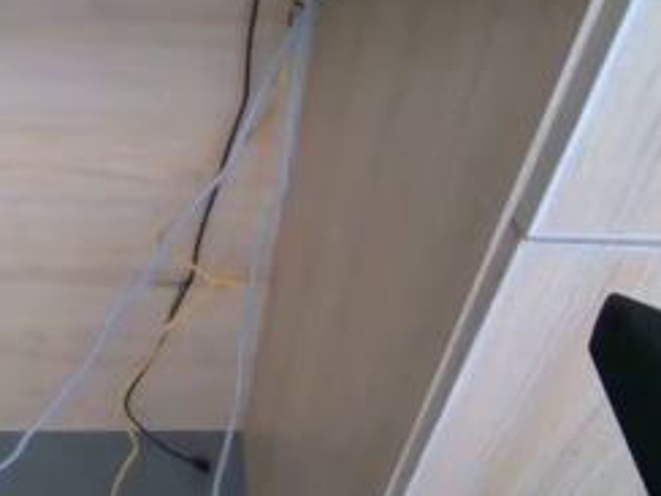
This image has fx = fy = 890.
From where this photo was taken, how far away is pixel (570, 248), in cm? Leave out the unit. 44.3
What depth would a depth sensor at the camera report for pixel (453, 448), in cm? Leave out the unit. 55.3
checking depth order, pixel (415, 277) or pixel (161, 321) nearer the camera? pixel (415, 277)
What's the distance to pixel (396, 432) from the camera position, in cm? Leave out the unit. 62.9
